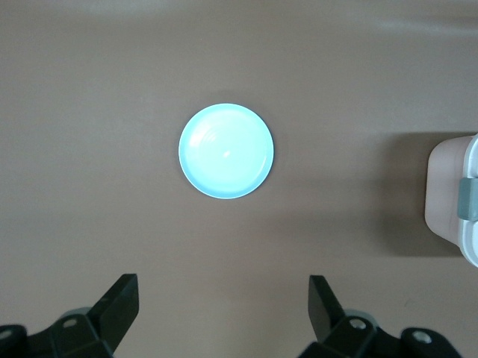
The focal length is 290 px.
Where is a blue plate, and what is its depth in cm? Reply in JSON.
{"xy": [226, 145], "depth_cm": 57.8}
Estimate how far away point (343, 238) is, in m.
0.600
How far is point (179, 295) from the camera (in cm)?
61.5
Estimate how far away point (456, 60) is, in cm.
56.2
